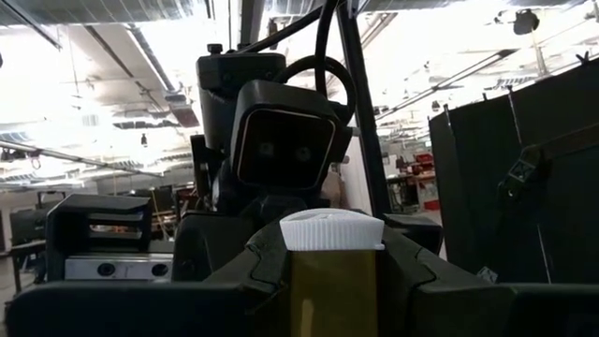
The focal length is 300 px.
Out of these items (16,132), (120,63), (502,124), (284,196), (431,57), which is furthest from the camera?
(16,132)

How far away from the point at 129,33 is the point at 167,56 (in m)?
0.48

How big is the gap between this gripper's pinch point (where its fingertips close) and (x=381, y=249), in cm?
3.4

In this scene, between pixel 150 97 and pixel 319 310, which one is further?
pixel 150 97

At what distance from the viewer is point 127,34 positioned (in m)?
3.41

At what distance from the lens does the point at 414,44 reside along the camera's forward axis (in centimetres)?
383.4

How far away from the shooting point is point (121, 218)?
131 millimetres

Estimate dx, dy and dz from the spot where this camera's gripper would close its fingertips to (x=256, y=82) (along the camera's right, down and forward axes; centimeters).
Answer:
(-3.1, -6.0, 3.2)

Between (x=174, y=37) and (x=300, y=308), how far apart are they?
3.73 m

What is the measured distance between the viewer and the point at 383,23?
3.37 metres

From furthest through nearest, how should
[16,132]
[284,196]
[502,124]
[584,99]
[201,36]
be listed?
[16,132] > [201,36] > [502,124] > [584,99] > [284,196]

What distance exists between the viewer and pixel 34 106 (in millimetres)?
4281

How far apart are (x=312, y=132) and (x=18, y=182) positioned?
6.62m

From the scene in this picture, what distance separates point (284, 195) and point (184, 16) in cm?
305.4

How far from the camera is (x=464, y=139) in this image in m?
2.90

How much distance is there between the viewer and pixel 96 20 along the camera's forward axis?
2.61 m

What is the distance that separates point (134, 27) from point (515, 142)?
374.8cm

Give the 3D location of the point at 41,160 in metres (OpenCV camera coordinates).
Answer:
(-4.329, -0.176, 4.997)

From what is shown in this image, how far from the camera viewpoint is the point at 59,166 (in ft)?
16.73

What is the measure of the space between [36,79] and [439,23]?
16.538 ft

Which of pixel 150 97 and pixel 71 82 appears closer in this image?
pixel 71 82

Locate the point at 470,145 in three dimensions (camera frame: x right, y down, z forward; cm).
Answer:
(159.6, -24.1, 285.1)

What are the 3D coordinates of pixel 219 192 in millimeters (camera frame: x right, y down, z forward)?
(-38, 10, 140)

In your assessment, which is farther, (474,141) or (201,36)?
(201,36)

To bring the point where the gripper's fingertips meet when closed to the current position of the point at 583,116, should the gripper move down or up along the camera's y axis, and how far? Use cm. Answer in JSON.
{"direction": "up", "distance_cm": 39.6}

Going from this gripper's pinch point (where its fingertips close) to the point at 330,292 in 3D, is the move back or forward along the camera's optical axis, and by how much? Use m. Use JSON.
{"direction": "back", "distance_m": 0.038}

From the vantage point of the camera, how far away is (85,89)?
4.28 m
